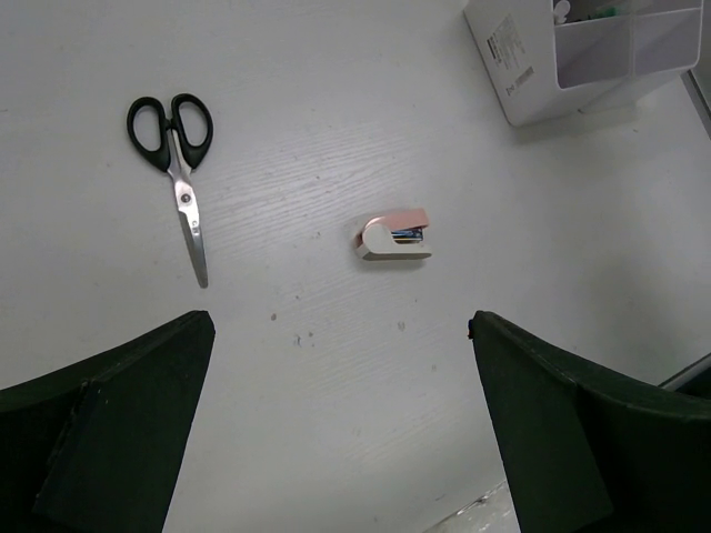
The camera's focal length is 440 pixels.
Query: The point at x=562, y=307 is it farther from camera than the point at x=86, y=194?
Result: Yep.
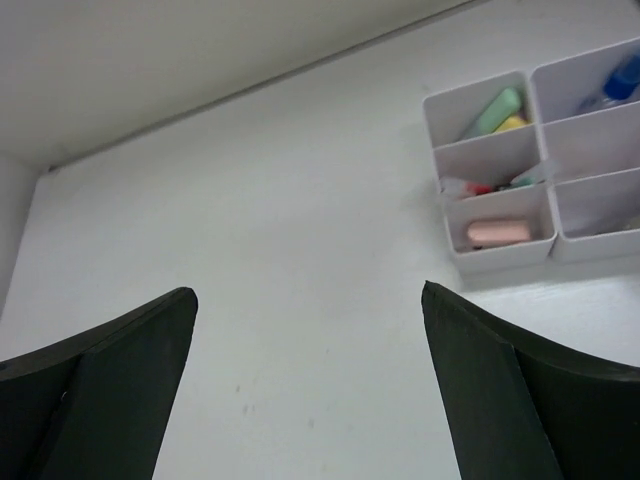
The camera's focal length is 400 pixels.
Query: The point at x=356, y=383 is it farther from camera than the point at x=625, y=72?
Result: Yep.
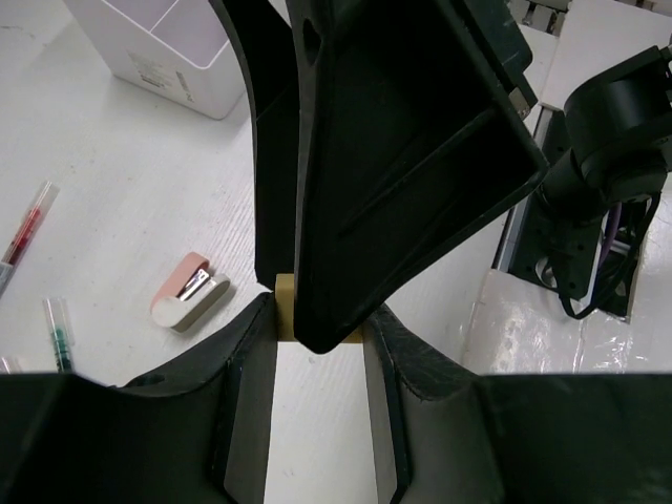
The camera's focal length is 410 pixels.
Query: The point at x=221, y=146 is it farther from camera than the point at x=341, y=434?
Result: Yep.
